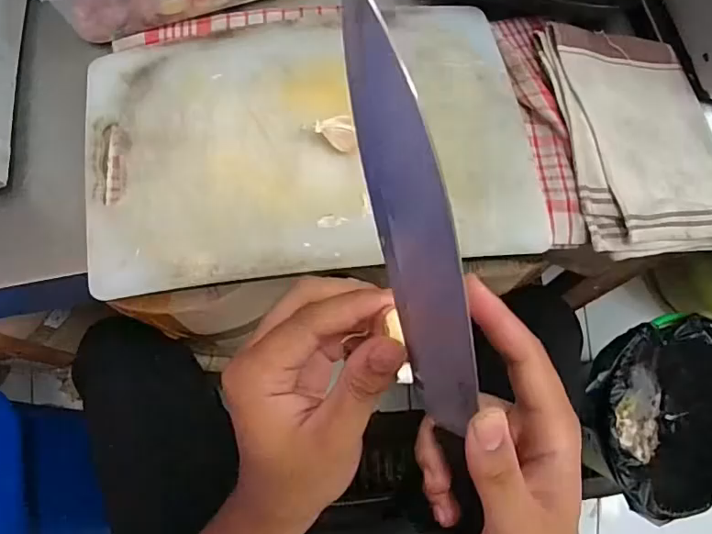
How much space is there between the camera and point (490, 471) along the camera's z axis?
212mm

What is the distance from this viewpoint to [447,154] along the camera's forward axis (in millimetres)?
422

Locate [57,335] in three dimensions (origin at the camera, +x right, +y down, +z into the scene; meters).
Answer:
(-0.392, 0.081, 0.667)

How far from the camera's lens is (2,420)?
0.57 metres

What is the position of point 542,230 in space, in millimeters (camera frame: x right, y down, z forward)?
(143, -32, 413)

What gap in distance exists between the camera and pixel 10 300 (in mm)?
538

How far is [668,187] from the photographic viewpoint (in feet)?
1.39

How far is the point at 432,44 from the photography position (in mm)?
447

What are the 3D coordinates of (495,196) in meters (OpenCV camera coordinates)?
(0.106, -0.056, 0.416)

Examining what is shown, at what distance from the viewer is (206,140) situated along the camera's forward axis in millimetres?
417

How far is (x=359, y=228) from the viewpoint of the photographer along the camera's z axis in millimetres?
405

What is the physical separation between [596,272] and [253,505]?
18.67 inches

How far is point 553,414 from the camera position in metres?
0.24
